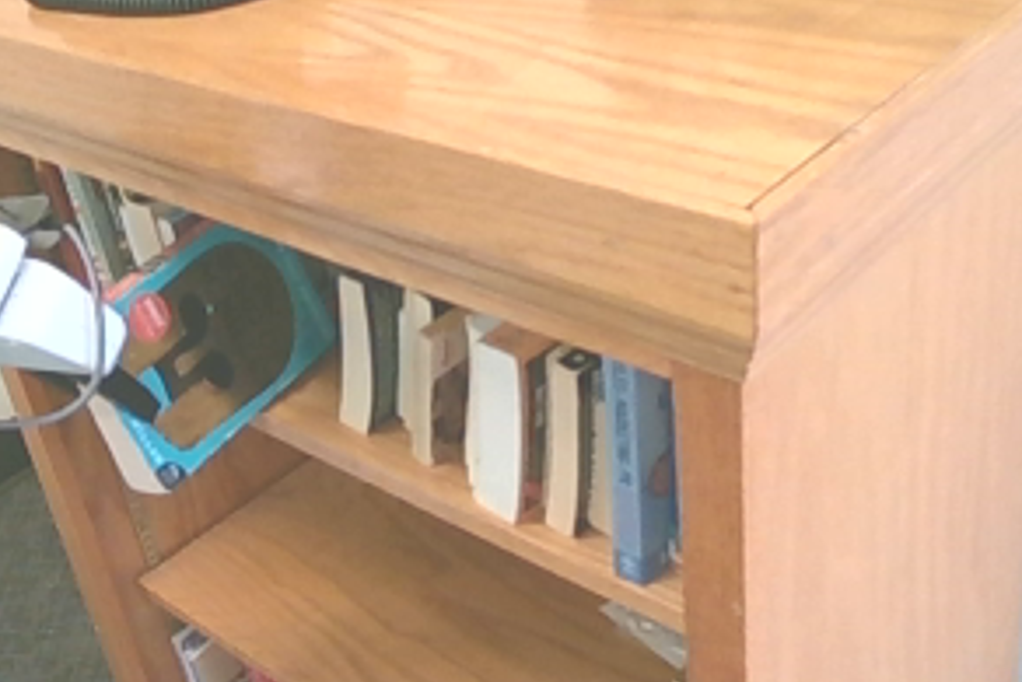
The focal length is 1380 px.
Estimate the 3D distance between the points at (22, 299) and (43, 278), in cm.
1.7
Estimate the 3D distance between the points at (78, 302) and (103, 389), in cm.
11.8
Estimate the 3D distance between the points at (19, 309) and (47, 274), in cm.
2.6
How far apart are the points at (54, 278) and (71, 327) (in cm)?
3.0
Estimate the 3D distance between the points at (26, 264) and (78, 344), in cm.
5.5
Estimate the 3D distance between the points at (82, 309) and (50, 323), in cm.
2.1
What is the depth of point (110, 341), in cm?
82.0
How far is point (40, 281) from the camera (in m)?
0.795
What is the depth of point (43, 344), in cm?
79.2
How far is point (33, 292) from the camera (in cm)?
79.2
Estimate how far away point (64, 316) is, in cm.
80.0
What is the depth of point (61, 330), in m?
0.798
